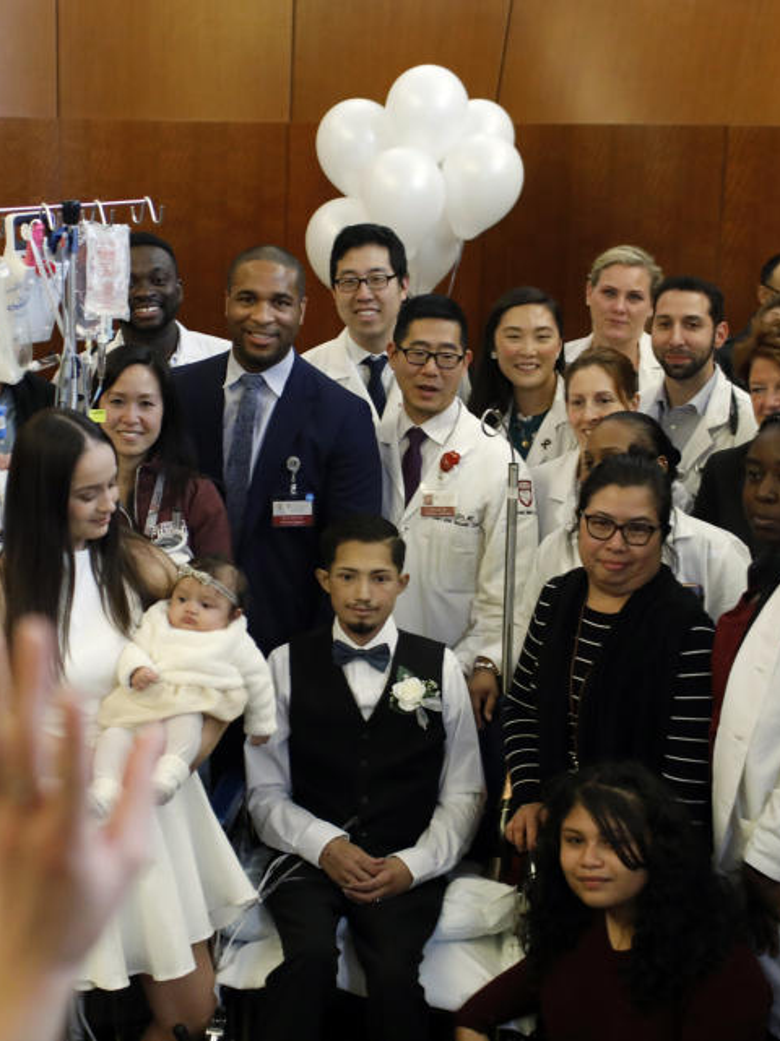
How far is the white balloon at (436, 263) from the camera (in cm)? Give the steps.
Endpoints: (409, 290), (461, 240)
Real span ≈ 28.7 cm
Span in the image = √((461 - 409)² + (290 - 240)²) = 72 px
Focal length ≈ 1390 px
Distance = focal length · real span / span in the image = 1390 · 28.7 / 72 = 554.1 cm
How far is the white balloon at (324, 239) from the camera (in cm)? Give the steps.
Endpoints: (355, 198), (310, 268)
Real span ≈ 32.7 cm
Span in the image = √((355 - 310)² + (268 - 198)²) = 83 px
Distance = focal length · real span / span in the image = 1390 · 32.7 / 83 = 547.6 cm
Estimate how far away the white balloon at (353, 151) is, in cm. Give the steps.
Endpoints: (350, 98), (350, 195)
Real span ≈ 38.8 cm
Span in the image = 195 - 98 = 97 px
Distance = focal length · real span / span in the image = 1390 · 38.8 / 97 = 556.0 cm
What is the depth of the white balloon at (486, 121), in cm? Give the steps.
Endpoints: (464, 119), (515, 131)
Real span ≈ 21.0 cm
Span in the image = √((515 - 464)² + (131 - 119)²) = 52 px
Distance = focal length · real span / span in the image = 1390 · 21.0 / 52 = 561.3 cm
